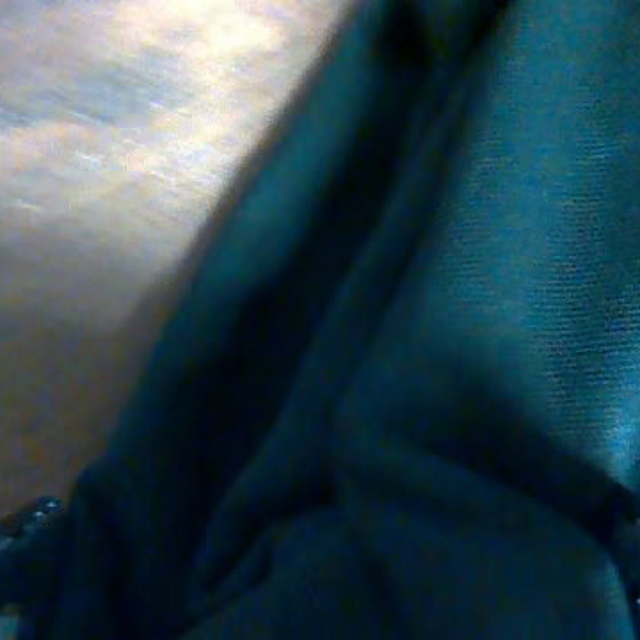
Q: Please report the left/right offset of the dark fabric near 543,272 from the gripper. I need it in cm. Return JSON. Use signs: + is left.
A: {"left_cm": -3.7}
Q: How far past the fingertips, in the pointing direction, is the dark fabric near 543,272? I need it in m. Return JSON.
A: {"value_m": 0.018}
